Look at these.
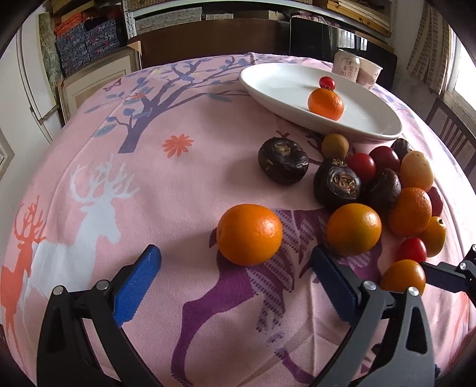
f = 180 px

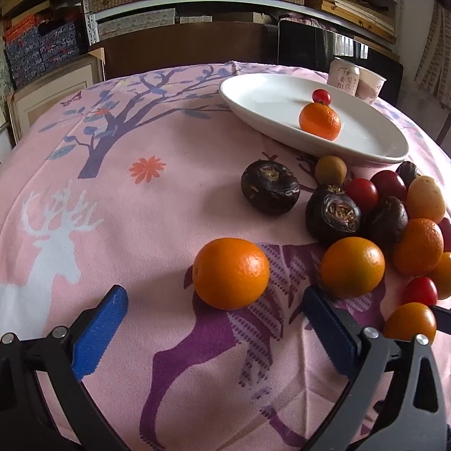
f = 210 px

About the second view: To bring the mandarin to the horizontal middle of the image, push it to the left.
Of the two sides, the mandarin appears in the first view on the right.
